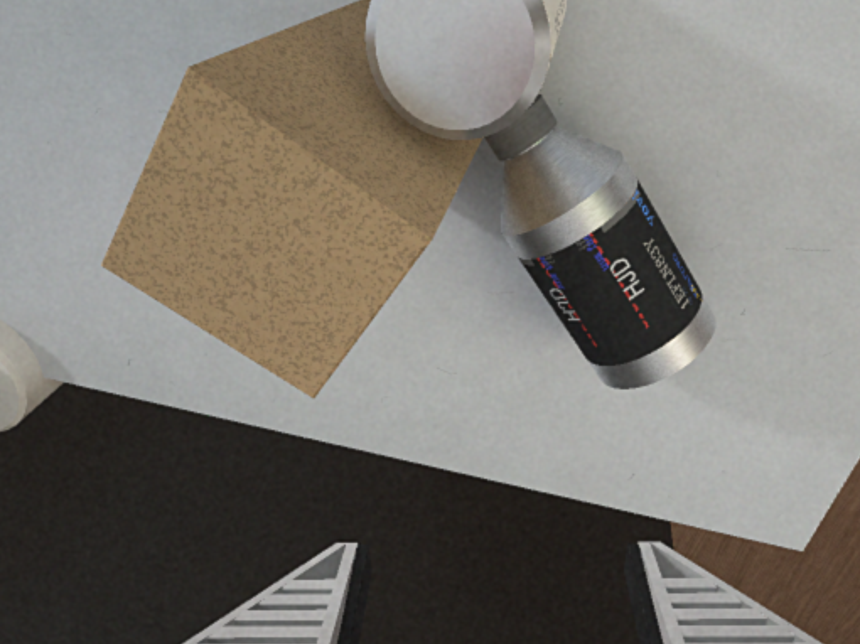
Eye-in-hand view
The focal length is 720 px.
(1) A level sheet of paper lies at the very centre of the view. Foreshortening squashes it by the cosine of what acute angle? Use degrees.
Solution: 32°
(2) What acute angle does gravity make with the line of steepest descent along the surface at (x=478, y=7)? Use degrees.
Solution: 90°
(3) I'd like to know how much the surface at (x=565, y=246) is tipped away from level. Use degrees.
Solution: 6°
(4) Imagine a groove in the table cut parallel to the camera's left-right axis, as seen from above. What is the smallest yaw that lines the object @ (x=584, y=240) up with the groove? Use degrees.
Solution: 54°
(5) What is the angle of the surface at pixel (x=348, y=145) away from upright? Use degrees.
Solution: 0°
